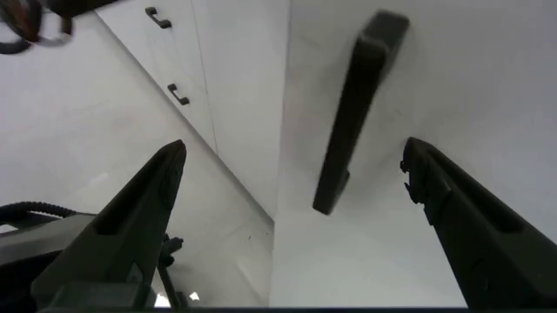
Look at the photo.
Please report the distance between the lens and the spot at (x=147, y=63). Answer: 101.0cm
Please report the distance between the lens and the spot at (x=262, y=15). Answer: 33.9cm
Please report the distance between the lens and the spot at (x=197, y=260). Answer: 69.7cm
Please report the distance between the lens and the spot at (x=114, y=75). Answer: 116.1cm
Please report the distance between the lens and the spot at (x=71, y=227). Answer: 53.2cm
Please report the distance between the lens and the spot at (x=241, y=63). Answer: 44.2cm
